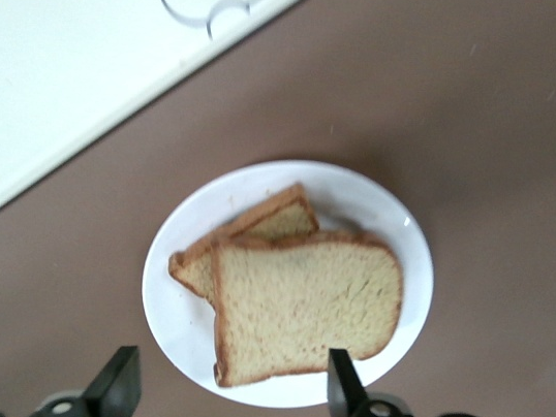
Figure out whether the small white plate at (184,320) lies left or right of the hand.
left
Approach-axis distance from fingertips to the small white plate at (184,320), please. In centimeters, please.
16.7 cm
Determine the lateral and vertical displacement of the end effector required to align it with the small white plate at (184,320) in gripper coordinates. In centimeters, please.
left: 5.3 cm, then down: 4.4 cm
